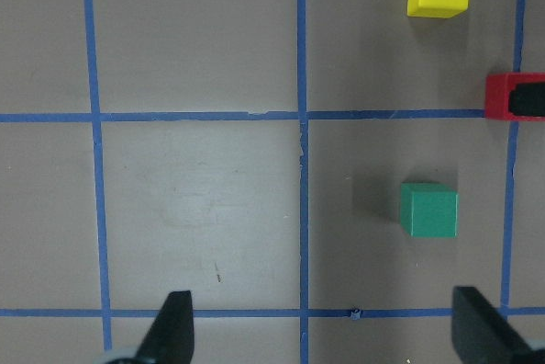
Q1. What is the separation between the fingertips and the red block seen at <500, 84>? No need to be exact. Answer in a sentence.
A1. Measured from the fingertips, the red block seen at <500, 84> is 38 cm away.

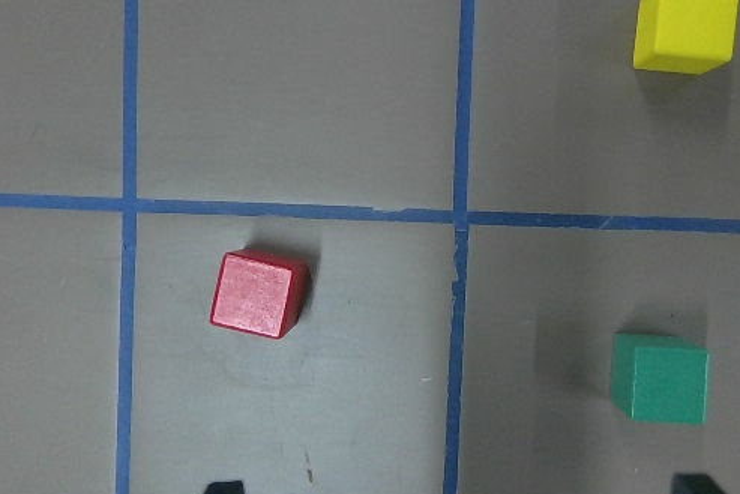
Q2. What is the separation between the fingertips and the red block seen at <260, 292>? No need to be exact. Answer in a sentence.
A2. Measured from the fingertips, the red block seen at <260, 292> is 31 cm away.

